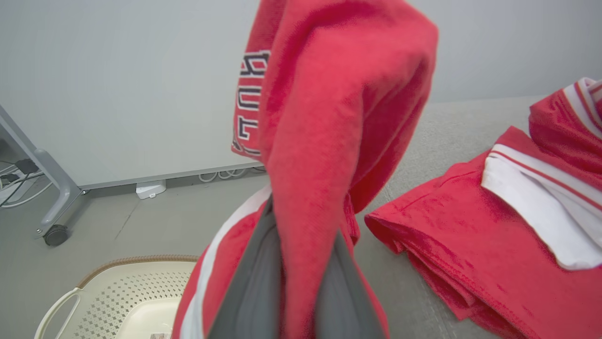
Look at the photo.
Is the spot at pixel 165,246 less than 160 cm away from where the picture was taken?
Yes.

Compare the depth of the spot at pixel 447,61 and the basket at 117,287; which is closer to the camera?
basket at 117,287

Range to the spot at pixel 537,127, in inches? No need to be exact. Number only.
8

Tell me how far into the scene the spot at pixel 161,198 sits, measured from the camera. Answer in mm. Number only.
798

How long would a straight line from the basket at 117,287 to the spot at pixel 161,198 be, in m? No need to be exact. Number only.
0.38

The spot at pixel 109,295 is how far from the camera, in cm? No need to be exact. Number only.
45

